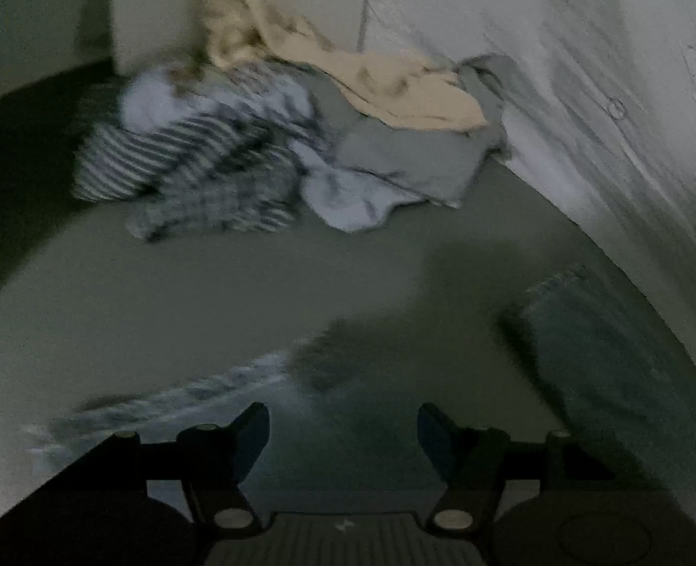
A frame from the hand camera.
Of the pair the surface at (527, 316) and the surface at (341, 506), the one farther out is the surface at (527, 316).
The range from the camera to the surface at (319, 87) is 0.343 metres.
From the viewpoint of this photo, the surface at (482, 395) is 0.259 metres away.
The depth of the surface at (339, 309) is 0.283 metres.
